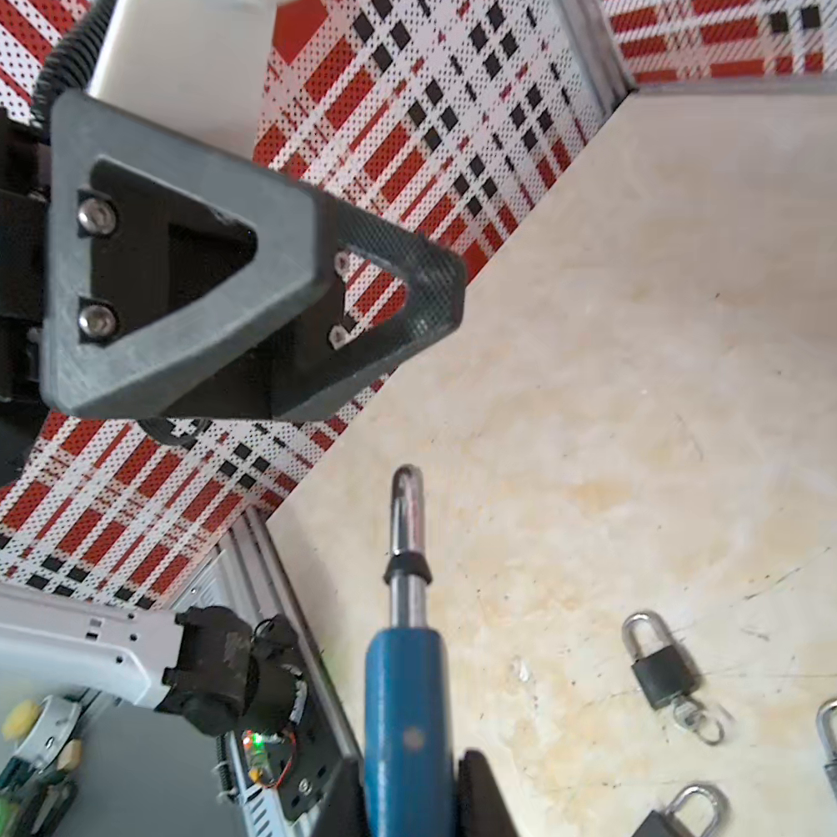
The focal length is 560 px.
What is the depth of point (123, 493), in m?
0.729
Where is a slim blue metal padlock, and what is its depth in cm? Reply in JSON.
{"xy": [410, 786], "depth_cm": 7.5}
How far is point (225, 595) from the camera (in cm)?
73.6
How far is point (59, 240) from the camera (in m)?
0.126
